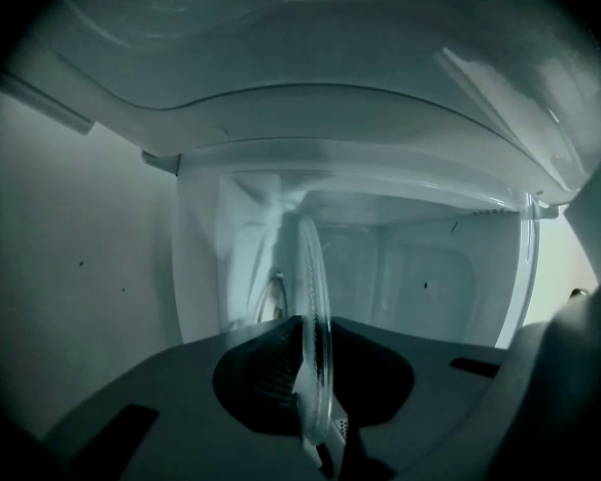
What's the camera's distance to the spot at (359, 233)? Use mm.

Approximately 263 millimetres.

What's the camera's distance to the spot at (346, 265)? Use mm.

Approximately 265 millimetres.

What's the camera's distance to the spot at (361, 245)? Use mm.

Approximately 264 millimetres.

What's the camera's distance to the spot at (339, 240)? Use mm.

Approximately 265 millimetres.

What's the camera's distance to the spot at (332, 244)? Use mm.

Approximately 265 millimetres.

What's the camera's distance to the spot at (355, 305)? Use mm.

Approximately 262 millimetres.

